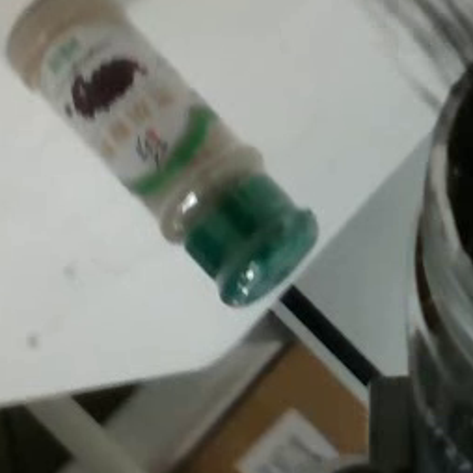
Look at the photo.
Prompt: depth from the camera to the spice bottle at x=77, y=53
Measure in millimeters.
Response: Depth: 330mm.

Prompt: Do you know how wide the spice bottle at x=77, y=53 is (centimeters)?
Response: I'd estimate 3.4cm.

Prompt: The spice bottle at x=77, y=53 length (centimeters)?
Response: Around 10.8cm long.

